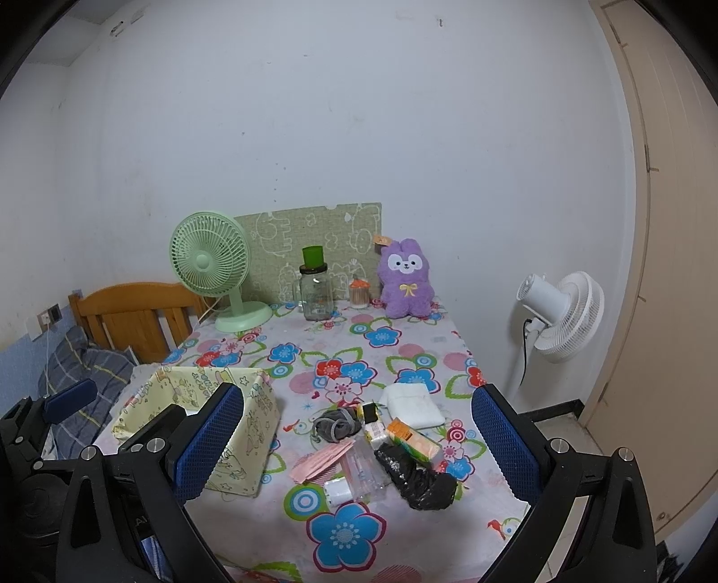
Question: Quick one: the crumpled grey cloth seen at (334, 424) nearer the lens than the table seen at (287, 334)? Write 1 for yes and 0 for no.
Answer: 1

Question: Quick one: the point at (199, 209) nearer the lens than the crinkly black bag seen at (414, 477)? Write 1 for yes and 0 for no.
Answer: 0

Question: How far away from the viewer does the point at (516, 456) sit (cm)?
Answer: 7.1 cm

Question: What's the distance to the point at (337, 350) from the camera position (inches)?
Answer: 22.4 in

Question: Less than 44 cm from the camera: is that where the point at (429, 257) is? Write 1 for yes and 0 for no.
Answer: 0

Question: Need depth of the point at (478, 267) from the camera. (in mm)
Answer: 783 mm

